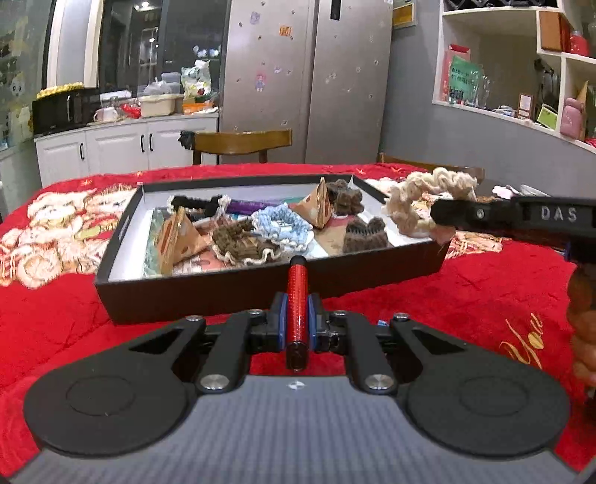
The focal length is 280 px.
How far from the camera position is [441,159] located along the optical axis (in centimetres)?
122.3

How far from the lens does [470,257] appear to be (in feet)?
1.002

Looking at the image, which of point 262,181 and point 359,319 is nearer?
point 359,319

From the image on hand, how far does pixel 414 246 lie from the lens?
0.780 feet

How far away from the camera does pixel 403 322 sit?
0.093 metres

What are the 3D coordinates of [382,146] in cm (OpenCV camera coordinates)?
(52.6, -55.2, 162.6)

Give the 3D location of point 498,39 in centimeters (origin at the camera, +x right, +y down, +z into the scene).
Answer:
(97.4, -95.1, 82.5)

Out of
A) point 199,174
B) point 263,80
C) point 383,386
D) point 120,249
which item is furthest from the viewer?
point 263,80

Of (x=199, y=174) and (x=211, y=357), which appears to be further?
(x=199, y=174)

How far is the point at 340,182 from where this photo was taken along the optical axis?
1.295 ft

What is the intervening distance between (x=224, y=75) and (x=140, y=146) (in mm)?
731

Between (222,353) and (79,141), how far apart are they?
195.0 cm

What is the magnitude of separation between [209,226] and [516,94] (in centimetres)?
133.7

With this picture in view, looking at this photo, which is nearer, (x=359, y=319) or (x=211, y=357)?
(x=211, y=357)

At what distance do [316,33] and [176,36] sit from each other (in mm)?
1177

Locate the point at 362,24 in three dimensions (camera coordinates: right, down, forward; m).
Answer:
(0.355, -1.166, 1.196)

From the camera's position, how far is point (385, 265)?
23.5cm

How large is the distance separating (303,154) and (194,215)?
1261 millimetres

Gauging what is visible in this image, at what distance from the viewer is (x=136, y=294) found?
16.7 centimetres

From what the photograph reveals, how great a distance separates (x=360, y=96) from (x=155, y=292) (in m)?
1.545

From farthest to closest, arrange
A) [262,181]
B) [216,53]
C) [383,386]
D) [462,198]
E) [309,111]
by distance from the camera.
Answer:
[216,53]
[309,111]
[262,181]
[462,198]
[383,386]

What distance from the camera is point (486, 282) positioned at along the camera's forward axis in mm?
260

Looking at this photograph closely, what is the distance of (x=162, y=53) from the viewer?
5.231 feet
